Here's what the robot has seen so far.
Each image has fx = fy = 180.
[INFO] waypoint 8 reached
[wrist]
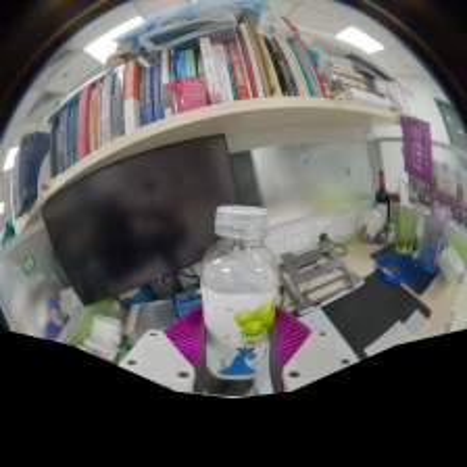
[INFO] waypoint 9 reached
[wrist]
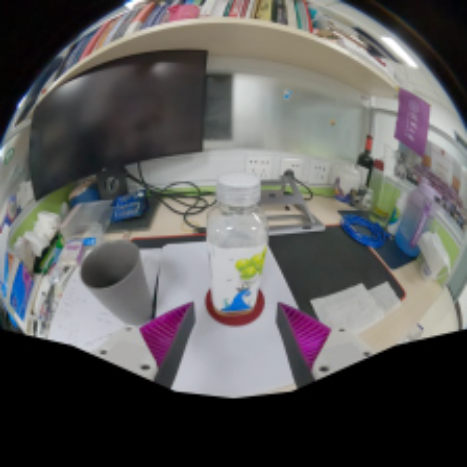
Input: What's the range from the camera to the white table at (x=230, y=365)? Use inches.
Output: About 6.7 in
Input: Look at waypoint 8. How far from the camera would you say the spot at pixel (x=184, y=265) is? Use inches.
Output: About 18.2 in
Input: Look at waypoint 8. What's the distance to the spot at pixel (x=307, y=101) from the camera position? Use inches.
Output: About 10.5 in
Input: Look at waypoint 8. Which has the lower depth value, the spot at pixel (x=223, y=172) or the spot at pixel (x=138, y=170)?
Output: The spot at pixel (x=138, y=170)
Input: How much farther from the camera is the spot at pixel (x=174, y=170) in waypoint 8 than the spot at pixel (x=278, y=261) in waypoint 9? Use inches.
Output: 2.6 in
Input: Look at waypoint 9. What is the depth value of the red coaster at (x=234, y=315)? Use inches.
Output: About 8.8 in
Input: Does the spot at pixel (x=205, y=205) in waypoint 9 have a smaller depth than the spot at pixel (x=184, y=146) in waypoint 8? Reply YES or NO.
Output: NO
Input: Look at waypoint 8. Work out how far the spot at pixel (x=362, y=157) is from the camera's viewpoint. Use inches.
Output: About 21.9 in
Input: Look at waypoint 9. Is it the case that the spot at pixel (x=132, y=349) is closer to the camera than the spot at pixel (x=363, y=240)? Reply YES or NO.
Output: YES
